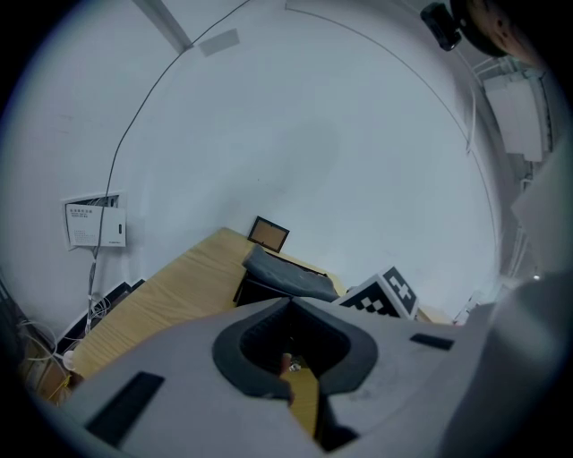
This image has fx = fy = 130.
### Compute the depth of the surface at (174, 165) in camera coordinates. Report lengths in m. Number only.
0.468

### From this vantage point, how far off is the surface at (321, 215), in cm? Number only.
56.3

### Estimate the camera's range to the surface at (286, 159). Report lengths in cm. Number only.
49.7

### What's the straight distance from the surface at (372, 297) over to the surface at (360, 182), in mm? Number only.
549

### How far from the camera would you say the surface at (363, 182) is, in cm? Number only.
53.0

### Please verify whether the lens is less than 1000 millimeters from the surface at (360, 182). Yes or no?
Yes.

